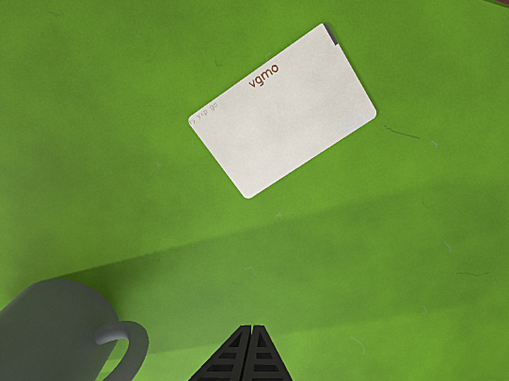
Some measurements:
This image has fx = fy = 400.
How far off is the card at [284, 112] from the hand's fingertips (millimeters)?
122 mm
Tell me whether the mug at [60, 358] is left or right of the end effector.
left
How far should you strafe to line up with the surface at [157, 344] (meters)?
left by 0.076 m
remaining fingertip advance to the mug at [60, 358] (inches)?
2.0 in
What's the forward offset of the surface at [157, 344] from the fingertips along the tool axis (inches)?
4.2 in
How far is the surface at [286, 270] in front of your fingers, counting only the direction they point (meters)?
0.109 m
